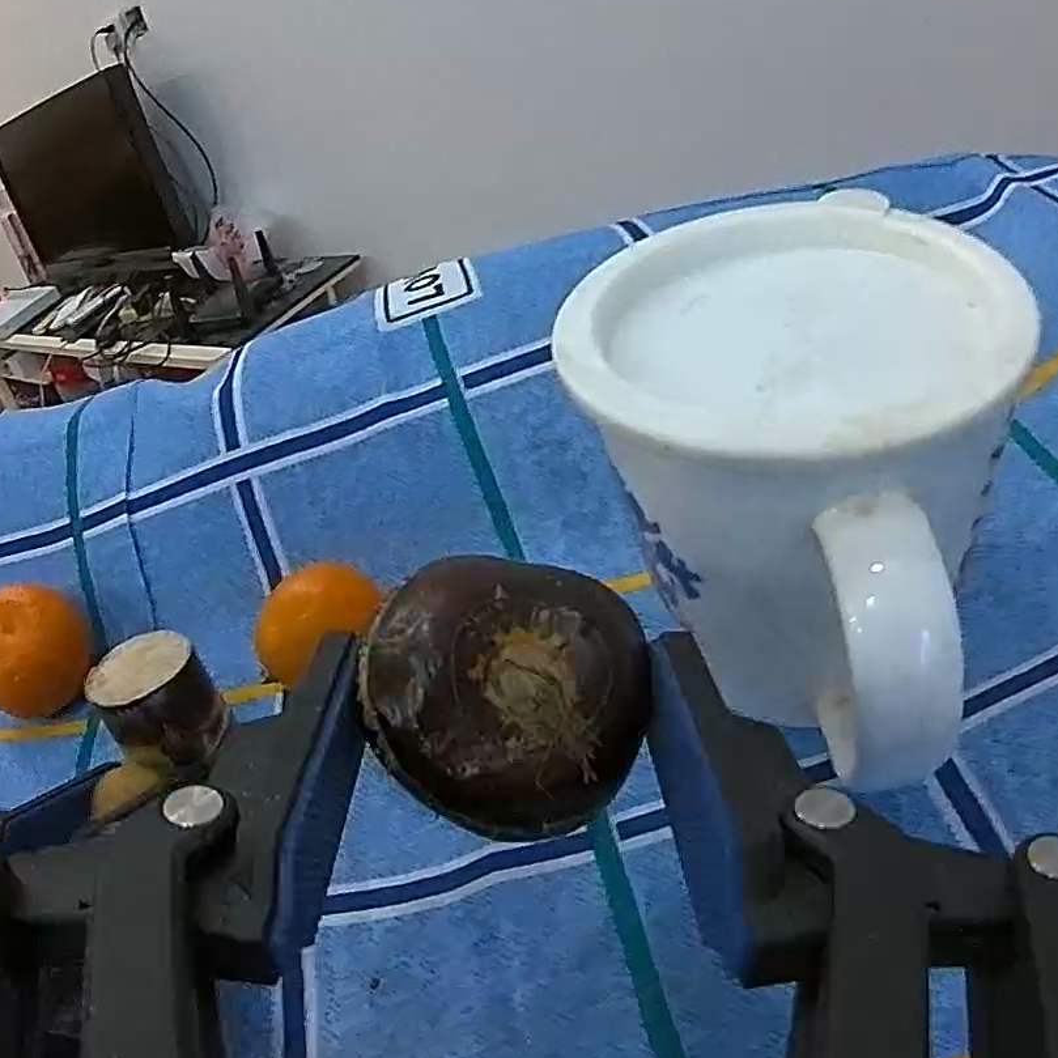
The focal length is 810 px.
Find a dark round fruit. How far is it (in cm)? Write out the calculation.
Location: (502, 675)
Edge pixels: (359, 674), (646, 724)
Size in the image = √((646 - 359)² + (724 - 674)²) = 291 px
Real size ≈ 4.0 cm
Distance = focal length · real size / size in the image = 810 · 4.0 / 291 = 11.1 cm
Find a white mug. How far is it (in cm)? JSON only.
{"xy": [801, 386], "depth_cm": 13.5}
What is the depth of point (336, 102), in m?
1.350
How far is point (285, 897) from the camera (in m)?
0.066
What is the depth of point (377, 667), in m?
0.107
